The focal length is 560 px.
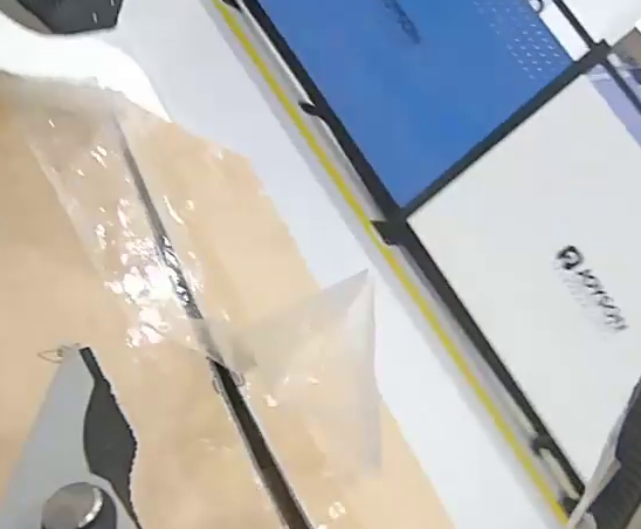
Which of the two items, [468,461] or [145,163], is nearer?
[145,163]

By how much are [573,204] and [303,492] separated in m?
2.21

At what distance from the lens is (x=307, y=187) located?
7.344 feet

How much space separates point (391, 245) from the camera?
251.8cm

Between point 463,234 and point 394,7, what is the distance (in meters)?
1.05

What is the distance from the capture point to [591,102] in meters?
2.10

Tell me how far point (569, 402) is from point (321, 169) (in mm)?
1445

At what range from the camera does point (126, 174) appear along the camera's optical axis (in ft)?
0.91

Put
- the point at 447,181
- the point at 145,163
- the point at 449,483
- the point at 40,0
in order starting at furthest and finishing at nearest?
the point at 447,181
the point at 449,483
the point at 145,163
the point at 40,0

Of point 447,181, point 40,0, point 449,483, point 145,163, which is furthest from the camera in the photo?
point 447,181

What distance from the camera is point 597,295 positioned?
215.5cm

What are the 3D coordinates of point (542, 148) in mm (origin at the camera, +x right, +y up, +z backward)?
(888, 454, -2223)

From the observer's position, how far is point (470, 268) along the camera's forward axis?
2.45 m

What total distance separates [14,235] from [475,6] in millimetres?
2433

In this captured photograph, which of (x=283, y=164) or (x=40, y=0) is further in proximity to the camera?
(x=283, y=164)

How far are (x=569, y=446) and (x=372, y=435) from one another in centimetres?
234.1

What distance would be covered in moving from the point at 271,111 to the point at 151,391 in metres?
2.31

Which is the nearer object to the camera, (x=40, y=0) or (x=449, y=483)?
(x=40, y=0)

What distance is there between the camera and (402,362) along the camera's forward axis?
6.498 ft

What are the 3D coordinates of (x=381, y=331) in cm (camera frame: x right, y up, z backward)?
(20.5, -26.2, -198.9)

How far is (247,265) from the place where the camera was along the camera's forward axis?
11.85 inches

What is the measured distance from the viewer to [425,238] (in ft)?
8.39

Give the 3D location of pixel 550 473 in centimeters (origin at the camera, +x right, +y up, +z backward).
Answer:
(96.8, -92.1, -227.9)
